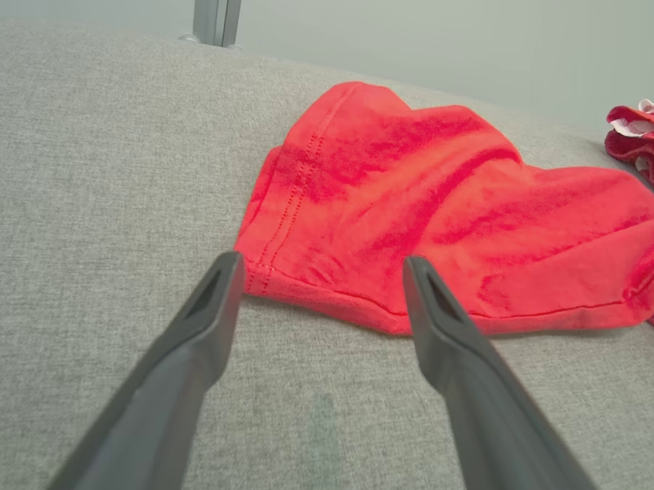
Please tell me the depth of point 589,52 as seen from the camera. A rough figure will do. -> Roughly 0.72 m from the viewpoint.
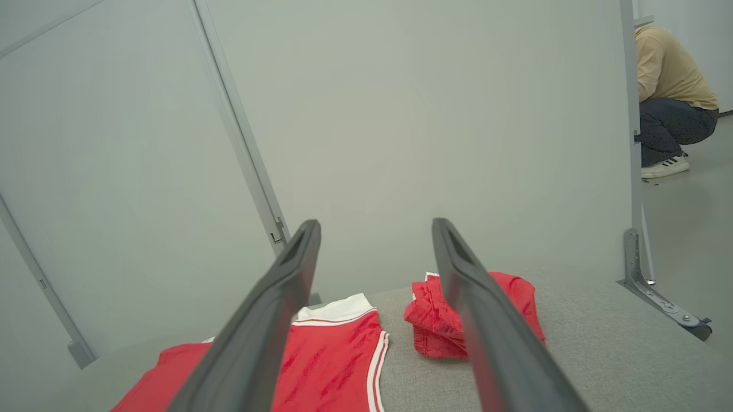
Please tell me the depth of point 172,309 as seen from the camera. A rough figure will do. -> Roughly 0.91 m from the viewpoint.
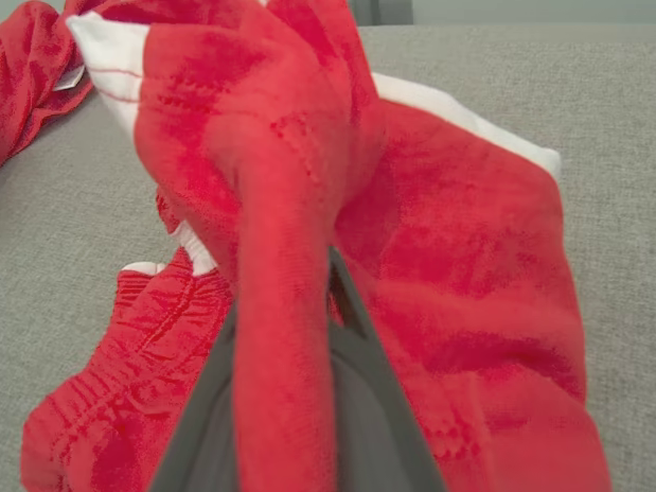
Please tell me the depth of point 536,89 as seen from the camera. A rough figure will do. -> Roughly 0.25 m from the viewpoint.
